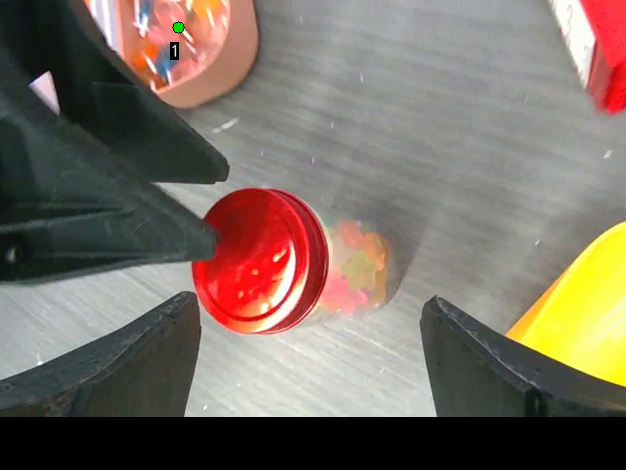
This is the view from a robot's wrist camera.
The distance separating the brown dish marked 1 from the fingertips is 30.0 cm.
